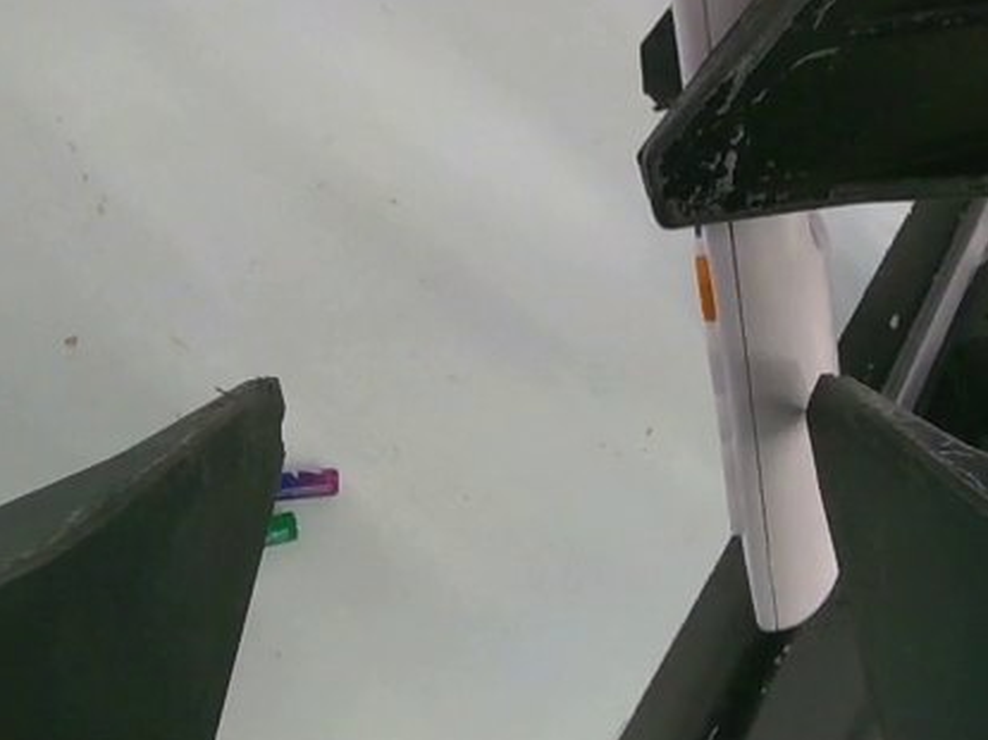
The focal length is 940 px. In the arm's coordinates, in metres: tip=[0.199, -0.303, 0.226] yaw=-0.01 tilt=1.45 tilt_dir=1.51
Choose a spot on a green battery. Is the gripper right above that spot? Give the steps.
Green battery: pixel (292, 528)
Spot straight below the gripper: (318, 630)
Error right in the picture ≈ -0.014 m
Error up in the picture ≈ 0.032 m
Picture right, in the arm's axes = (cos(yaw), sin(yaw)) = (cos(-0.01), sin(-0.01)) = (1.000, -0.010)
Picture up, in the arm's axes = (-sin(yaw), cos(yaw)) = (0.010, 1.000)
Move = error right × picture right + error up × picture up = -0.014 × (1.000, -0.010) + 0.032 × (0.010, 1.000) = (-0.014, 0.032) m
Target = tip + move = (0.199, -0.303) + (-0.014, 0.032) = (0.185, -0.271) m
Length of the move = √((-0.014)² + 0.032²) = 0.035 m
Lined up (within 0.02 m)? 0.035 ≥ 0.02, so no
